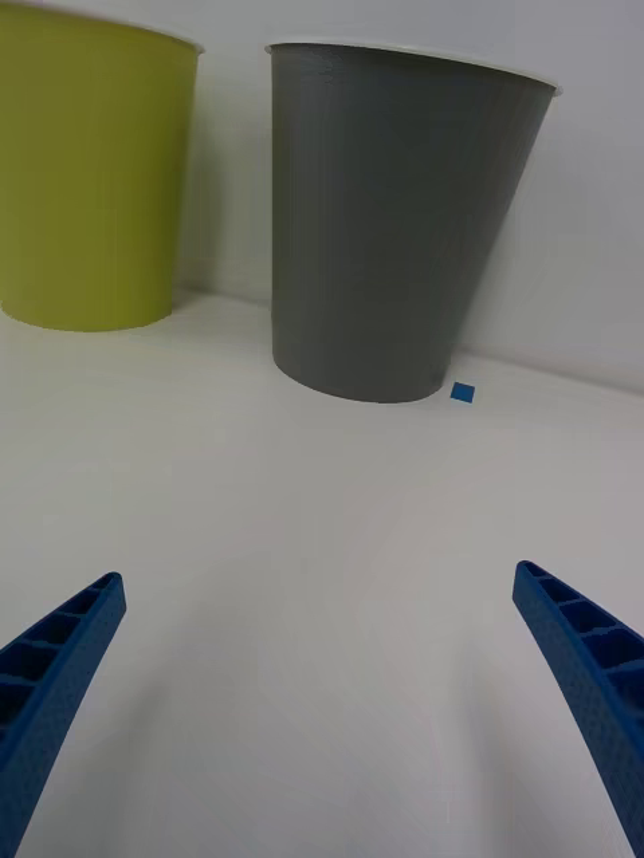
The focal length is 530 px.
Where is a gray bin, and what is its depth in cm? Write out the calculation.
Pixel: (388, 204)
Endpoints: (361, 398), (416, 55)
Apparent size = sqrt((416 - 361)^2 + (398 - 55)^2) = 347 px
Actual size: about 22.3 cm
Depth = focal length * actual size / apparent size = 530 * 22.3 / 347 = 34.1 cm
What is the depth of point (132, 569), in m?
0.24
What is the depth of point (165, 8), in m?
0.48
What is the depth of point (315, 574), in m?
0.25
